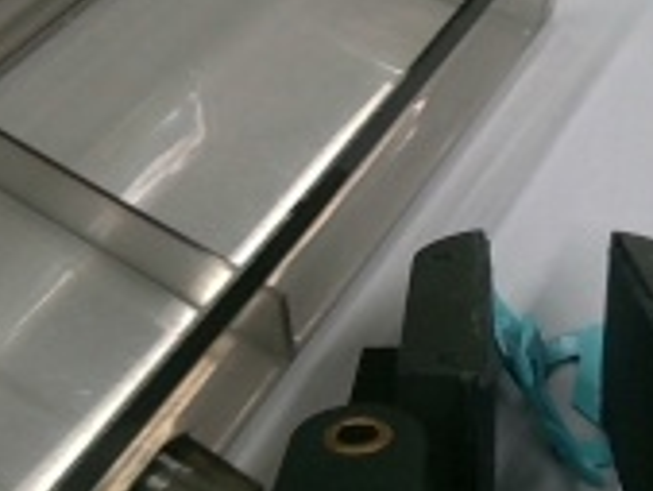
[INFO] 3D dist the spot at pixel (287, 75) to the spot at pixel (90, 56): 1.2 in
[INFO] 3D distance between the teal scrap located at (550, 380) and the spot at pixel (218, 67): 2.9 in
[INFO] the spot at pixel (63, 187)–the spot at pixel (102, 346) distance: 0.8 in
